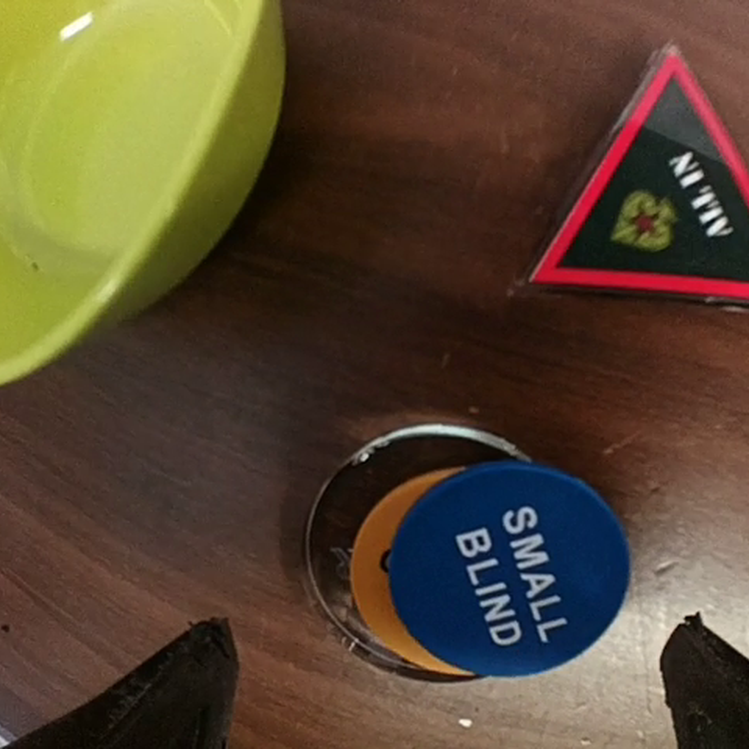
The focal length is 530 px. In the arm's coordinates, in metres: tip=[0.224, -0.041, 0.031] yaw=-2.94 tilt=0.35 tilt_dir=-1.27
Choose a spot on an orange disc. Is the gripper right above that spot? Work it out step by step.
Orange disc: pixel (372, 546)
Spot straight below the gripper: (450, 644)
Error right in the picture ≈ -0.015 m
Error up in the picture ≈ 0.019 m
Picture right, in the arm's axes = (cos(yaw), sin(yaw)) = (cos(-2.94), sin(-2.94)) = (-0.980, -0.200)
Picture up, in the arm's axes = (-sin(yaw), cos(yaw)) = (0.200, -0.980)
Move = error right · picture right + error up · picture up = -0.015 · (-0.980, -0.200) + 0.019 · (0.200, -0.980) = (0.018, -0.016) m
Goal = tip + move = (0.224, -0.041) + (0.018, -0.016) = (0.242, -0.057) m
Length of the move = √(0.018² + (-0.016)²) = 0.024 m
Lined up (within 0.02 m)? 0.024 ≥ 0.02, so no
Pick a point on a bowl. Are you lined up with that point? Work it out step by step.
Bowl: pixel (102, 128)
Spot straight below the gripper: (450, 644)
Error right in the picture ≈ -0.085 m
Error up in the picture ≈ 0.117 m
Picture right, in the arm's axes = (cos(yaw), sin(yaw)) = (cos(-2.94), sin(-2.94)) = (-0.980, -0.200)
Picture up, in the arm's axes = (-sin(yaw), cos(yaw)) = (0.200, -0.980)
Move = error right · picture right + error up · picture up = -0.085 · (-0.980, -0.200) + 0.117 · (0.200, -0.980) = (0.107, -0.098) m
Goal = tip + move = (0.224, -0.041) + (0.107, -0.098) = (0.331, -0.139) m
Length of the move = √(0.107² + (-0.098)²) = 0.145 m
Lined up (within 0.02 m)? 0.145 ≥ 0.02, so no
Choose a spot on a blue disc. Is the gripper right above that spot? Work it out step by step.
Blue disc: pixel (511, 557)
Spot straight below the gripper: (450, 644)
Error right in the picture ≈ 0.012 m
Error up in the picture ≈ 0.019 m
Picture right, in the arm's axes = (cos(yaw), sin(yaw)) = (cos(-2.94), sin(-2.94)) = (-0.980, -0.200)
Picture up, in the arm's axes = (-sin(yaw), cos(yaw)) = (0.200, -0.980)
Move = error right · picture right + error up · picture up = 0.012 · (-0.980, -0.200) + 0.019 · (0.200, -0.980) = (-0.008, -0.021) m
Goal = tip + move = (0.224, -0.041) + (-0.008, -0.021) = (0.216, -0.062) m
Length of the move = √((-0.008)² + (-0.021)²) = 0.022 m
Lined up (within 0.02 m)? 0.022 ≥ 0.02, so no
